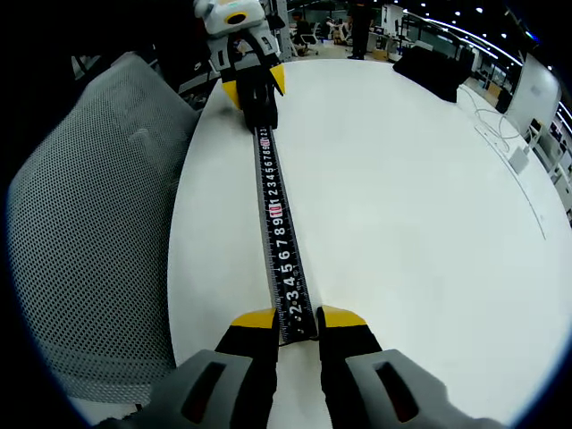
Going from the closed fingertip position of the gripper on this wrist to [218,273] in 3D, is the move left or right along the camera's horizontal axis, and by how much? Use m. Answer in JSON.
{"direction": "left", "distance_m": 0.067}

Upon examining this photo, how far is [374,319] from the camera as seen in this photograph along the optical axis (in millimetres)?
119

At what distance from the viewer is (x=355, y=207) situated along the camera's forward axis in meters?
0.167

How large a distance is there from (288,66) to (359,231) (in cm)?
52.7

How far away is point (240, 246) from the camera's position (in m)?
0.158

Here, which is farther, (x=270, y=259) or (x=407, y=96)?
(x=407, y=96)

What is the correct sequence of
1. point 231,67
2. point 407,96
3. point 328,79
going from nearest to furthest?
point 231,67 → point 407,96 → point 328,79

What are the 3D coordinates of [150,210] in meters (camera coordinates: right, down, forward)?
(-0.171, -0.012, 0.180)

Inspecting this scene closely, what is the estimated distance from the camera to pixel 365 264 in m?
0.141

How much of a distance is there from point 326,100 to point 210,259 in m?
0.299

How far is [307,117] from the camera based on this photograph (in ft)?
0.813

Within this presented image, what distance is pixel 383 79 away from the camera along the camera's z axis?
0.348 meters

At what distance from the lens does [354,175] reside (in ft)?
0.611

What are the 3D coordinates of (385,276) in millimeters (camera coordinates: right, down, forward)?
(74, 45, 134)

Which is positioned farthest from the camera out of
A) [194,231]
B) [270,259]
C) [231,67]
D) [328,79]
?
[328,79]

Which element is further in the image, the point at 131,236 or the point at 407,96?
the point at 407,96

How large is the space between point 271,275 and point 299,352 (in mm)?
64

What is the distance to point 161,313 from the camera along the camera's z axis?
0.446ft

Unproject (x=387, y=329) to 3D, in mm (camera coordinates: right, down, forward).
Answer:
(71, 83, 113)

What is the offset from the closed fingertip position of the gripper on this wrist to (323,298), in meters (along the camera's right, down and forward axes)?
(0.018, -0.004, 0.006)

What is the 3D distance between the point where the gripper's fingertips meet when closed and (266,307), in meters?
0.025

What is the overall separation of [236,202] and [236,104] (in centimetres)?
15.6

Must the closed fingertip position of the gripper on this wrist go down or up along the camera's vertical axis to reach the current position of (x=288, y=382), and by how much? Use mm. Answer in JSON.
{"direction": "down", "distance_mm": 56}

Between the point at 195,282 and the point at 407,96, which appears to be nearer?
the point at 195,282

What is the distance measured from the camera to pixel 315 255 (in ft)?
0.488

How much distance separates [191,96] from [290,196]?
5.302 feet

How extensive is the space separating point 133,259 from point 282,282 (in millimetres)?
150
